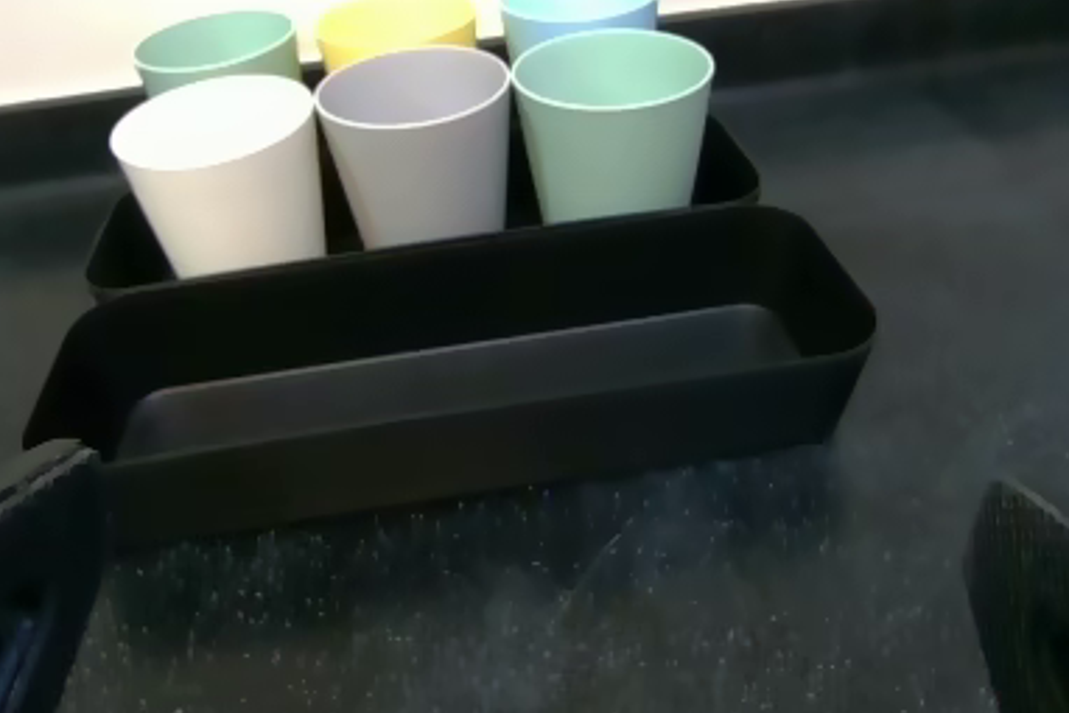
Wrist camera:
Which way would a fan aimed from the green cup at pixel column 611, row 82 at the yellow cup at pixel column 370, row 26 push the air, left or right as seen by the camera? left
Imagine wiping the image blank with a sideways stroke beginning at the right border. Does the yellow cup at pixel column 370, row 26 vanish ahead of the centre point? no
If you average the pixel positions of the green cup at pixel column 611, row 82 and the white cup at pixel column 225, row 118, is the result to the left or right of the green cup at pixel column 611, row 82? left
